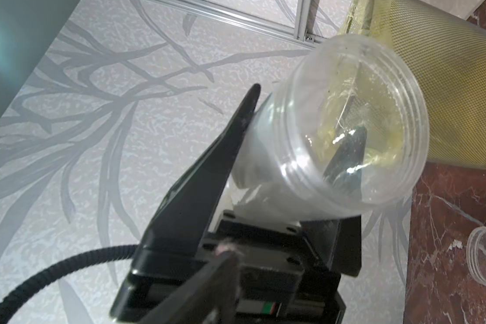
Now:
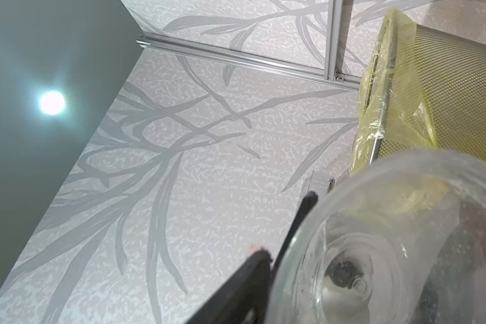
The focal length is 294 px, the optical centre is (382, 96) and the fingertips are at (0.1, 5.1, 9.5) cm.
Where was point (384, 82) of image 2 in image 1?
[359, 43]
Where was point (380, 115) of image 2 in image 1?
[354, 73]
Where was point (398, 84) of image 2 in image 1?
[371, 46]
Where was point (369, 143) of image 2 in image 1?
[341, 100]
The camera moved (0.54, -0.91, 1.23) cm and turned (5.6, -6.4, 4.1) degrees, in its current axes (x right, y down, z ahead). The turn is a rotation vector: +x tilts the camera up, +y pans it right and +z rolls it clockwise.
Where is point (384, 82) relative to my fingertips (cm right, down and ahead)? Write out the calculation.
Same point in image 1: (359, 43)
Lens distortion: small, but non-square pixels can throw off triangulation
Depth: about 32.5 cm
Right of the camera = (x - centre x) * depth / focal length = (384 - 382) * 32.5 / 294 = 0.2 cm
Down from the camera = (y - centre y) * depth / focal length = (82 - 96) * 32.5 / 294 = -1.5 cm
Offset = (right, down, depth) - fingertips = (0.2, -1.5, 32.5) - (0.1, 5.1, 9.5) = (0.1, -6.6, 23.0) cm
Between the fingers? no
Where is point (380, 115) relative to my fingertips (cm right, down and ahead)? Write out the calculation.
Same point in image 1: (354, 73)
Lens distortion: small, but non-square pixels can throw off triangulation
Depth: about 31.6 cm
Right of the camera: about -0.3 cm
Down from the camera: about 1.9 cm
Offset = (right, down, depth) - fingertips = (-0.3, 1.9, 31.6) - (0.1, 5.1, 9.5) = (-0.4, -3.2, 22.1) cm
Between the fingers? no
